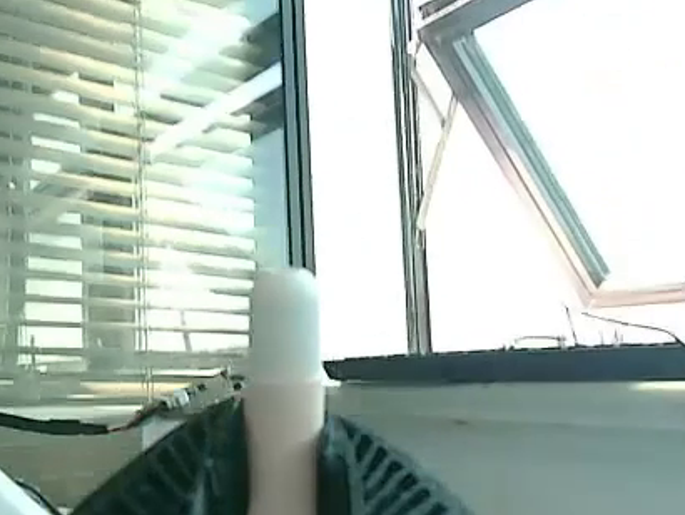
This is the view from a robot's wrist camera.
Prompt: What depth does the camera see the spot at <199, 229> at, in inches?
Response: 31.8 inches

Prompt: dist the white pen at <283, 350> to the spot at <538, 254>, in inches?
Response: 36.6 inches

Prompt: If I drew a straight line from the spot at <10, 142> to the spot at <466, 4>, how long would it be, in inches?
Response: 21.6 inches

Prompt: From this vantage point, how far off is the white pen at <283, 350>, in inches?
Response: 4.9 inches

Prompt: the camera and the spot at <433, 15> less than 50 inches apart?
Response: yes

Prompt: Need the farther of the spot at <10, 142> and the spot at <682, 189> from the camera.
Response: the spot at <682, 189>

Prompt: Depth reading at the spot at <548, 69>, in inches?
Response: 36.0 inches

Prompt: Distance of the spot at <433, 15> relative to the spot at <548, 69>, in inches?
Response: 6.4 inches

